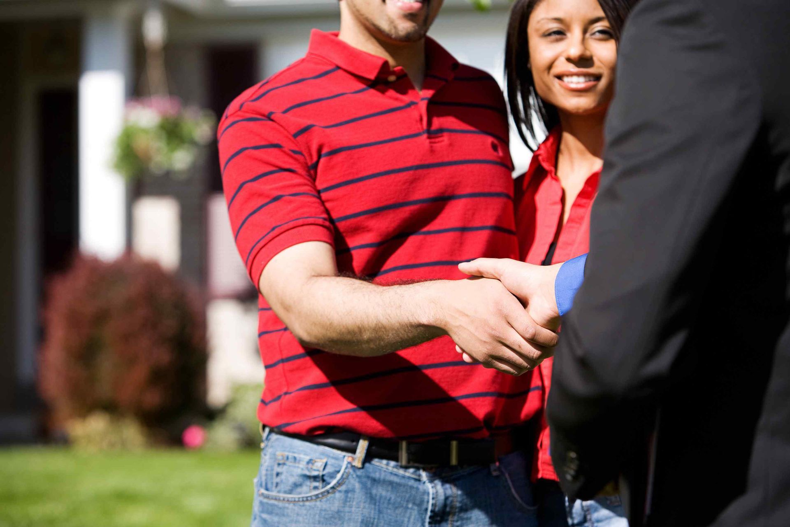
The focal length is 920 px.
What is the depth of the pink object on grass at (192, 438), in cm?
721.1
